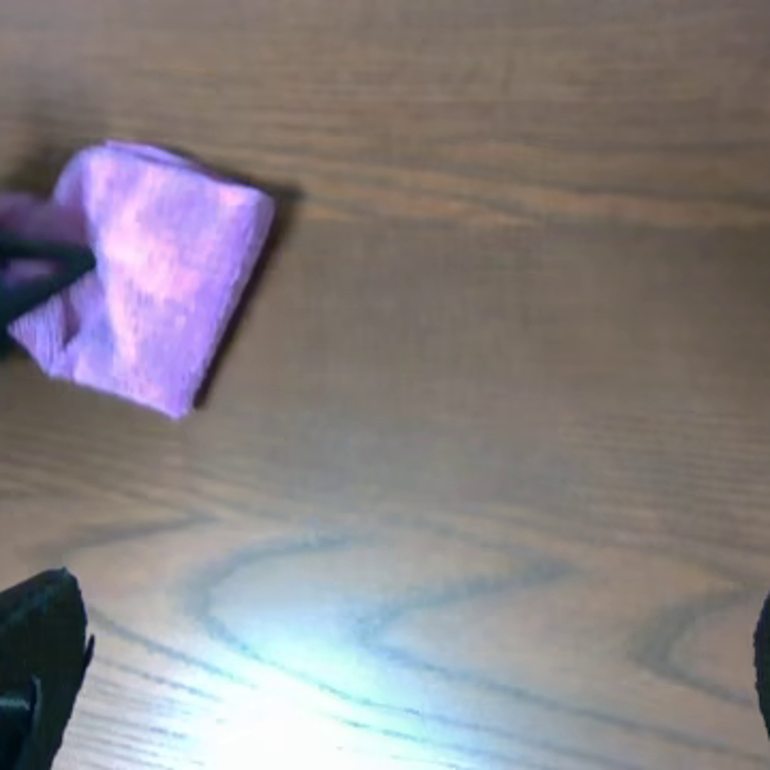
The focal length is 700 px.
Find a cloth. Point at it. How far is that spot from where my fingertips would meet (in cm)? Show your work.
Where the fingertips would meet: pixel (413, 636), depth ≈ 9.5 cm
Cloth: pixel (172, 223), depth ≈ 39.6 cm
Ahead = object depth - fingertip depth = 39.6 - 9.5 = 30.1 cm
Right of the fingertips ≈ -13.9 cm
Down from the fingertips ≈ -12.6 cm
Total distance = sqrt(ahead^2 + right^2 + down^2) = sqrt(30.1^2 + (-13.9)^2 + (-12.6)^2) = 35.5 cm
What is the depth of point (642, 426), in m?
0.346
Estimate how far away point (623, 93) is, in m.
0.387
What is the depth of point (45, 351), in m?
0.407
